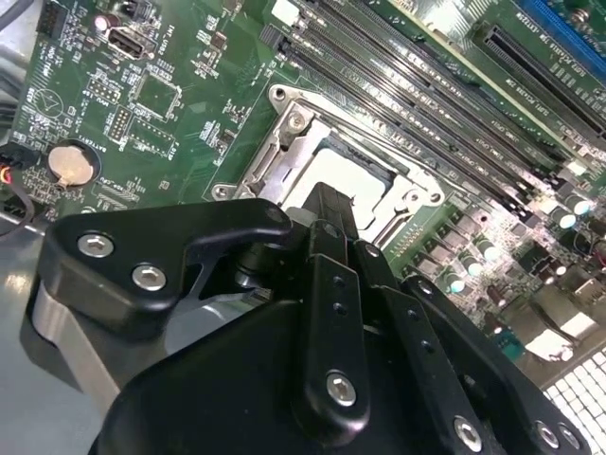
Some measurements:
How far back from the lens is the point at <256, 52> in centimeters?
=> 16.0 cm
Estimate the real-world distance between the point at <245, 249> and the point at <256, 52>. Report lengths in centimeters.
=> 9.7 cm
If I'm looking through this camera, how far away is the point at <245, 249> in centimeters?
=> 10.6 cm
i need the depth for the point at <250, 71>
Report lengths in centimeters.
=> 16.4 cm
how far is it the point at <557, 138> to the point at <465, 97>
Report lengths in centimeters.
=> 5.1 cm
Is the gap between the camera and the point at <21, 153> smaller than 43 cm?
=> yes
